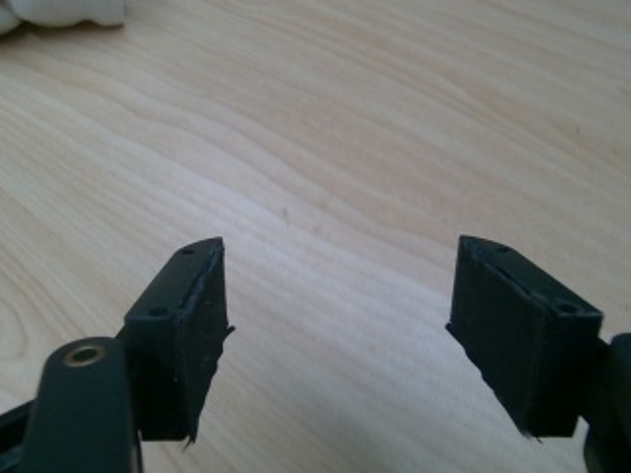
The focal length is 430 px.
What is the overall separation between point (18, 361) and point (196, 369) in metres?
0.107

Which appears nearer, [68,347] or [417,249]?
[68,347]

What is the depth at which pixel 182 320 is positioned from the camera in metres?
0.069

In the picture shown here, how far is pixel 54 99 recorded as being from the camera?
0.217 m

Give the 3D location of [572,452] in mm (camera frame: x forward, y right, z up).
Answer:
(140, 83, -70)

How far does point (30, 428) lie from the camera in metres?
0.051

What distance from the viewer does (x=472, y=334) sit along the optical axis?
9.3cm

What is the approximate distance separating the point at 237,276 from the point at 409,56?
0.578ft

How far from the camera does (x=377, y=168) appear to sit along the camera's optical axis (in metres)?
0.205

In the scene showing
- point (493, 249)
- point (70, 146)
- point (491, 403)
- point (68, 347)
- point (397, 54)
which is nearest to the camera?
point (68, 347)

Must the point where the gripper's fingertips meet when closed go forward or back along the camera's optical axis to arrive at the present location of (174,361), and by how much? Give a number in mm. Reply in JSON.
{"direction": "back", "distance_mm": 44}

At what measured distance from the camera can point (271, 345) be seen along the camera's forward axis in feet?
0.502

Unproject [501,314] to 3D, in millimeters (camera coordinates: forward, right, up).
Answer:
(82, 35, -15)

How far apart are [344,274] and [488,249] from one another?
83 mm

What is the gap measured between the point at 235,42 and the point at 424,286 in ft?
0.604

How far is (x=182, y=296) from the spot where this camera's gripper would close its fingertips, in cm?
4.8

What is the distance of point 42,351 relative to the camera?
14.6cm

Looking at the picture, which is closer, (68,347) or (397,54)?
(68,347)

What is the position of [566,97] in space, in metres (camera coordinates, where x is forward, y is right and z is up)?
(0.246, 0.142, 0.079)

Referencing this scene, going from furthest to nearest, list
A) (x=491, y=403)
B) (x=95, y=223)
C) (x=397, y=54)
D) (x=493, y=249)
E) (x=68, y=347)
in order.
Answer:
(x=397, y=54) > (x=95, y=223) > (x=491, y=403) > (x=493, y=249) > (x=68, y=347)

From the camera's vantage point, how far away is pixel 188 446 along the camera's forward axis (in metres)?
0.132

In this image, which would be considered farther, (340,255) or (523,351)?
(340,255)

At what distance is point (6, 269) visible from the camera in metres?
0.162

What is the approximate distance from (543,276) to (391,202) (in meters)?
0.116

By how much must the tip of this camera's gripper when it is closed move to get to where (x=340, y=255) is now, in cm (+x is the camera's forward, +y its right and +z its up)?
(6.4, 0.5, -0.1)

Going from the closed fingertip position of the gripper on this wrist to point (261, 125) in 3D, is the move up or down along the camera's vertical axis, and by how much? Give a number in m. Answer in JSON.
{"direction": "up", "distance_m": 0.063}

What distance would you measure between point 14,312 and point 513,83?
0.887 feet
